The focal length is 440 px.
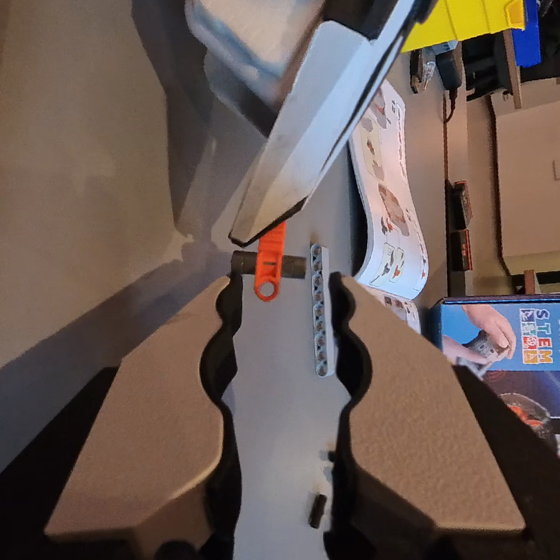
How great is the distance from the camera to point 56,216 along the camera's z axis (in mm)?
121

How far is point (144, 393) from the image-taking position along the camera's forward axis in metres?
0.086

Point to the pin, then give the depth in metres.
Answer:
[294,265], 0.139 metres

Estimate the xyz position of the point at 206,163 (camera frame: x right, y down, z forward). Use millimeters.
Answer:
(-28, -43, 175)

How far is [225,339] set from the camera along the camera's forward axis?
4.09 inches

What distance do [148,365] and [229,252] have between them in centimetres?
9.2

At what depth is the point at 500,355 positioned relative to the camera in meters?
0.367

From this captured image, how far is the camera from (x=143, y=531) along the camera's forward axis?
6.1cm

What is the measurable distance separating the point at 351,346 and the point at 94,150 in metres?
0.095

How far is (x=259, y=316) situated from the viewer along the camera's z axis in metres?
0.193

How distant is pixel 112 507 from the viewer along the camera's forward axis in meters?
0.064

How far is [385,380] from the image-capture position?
0.087m

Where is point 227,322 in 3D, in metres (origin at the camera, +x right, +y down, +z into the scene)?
(-0.014, 0.012, 0.116)
